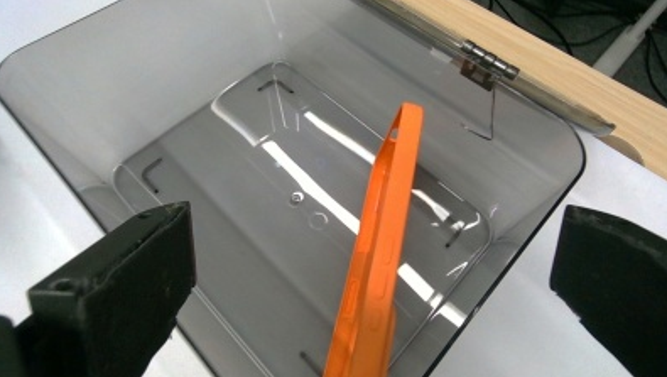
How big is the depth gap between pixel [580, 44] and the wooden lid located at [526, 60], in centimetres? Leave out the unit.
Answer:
97.9
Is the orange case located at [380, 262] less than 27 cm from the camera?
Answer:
Yes.
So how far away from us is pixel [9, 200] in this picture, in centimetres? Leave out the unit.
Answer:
25.1
